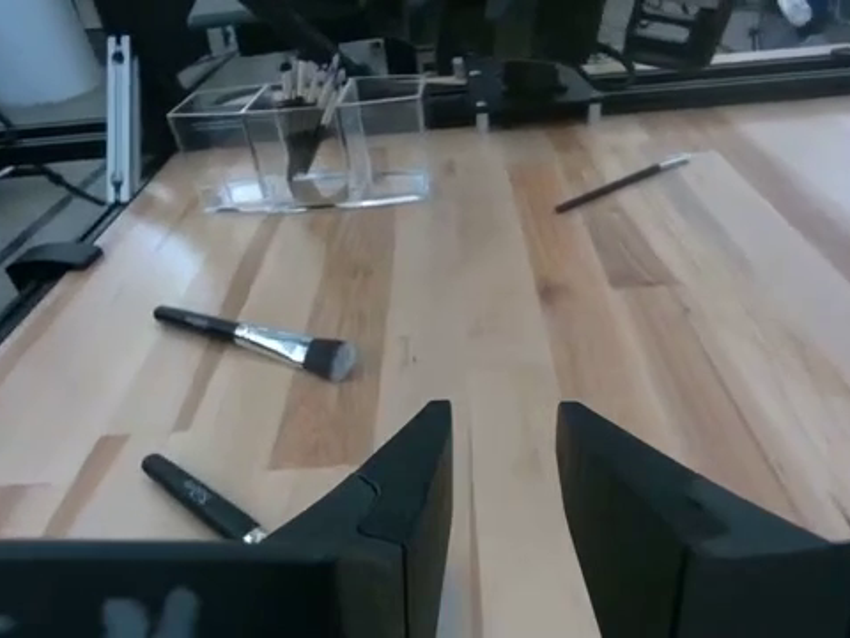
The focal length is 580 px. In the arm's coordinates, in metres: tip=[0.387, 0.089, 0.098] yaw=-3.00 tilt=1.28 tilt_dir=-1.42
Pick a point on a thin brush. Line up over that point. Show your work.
Thin brush: at (622, 183)
Spot straight below the gripper: below the picture
Error right in the picture ≈ 0.115 m
Error up in the picture ≈ 0.332 m
Picture right, in the arm's axes = (cos(yaw), sin(yaw)) = (cos(-3.00), sin(-3.00)) = (-0.990, -0.141)
Picture up, in the arm's axes = (-sin(yaw), cos(yaw)) = (0.141, -0.990)
Move = error right × picture right + error up × picture up = 0.115 × (-0.990, -0.141) + 0.332 × (0.141, -0.990) = (-0.067, -0.345) m
Target = tip + move = (0.387, 0.089) + (-0.067, -0.345) = (0.320, -0.256) m
Length of the move = √((-0.067)² + (-0.345)²) = 0.351 m
Lined up before the move (within 0.02 m)? 0.351 ≥ 0.02, so no
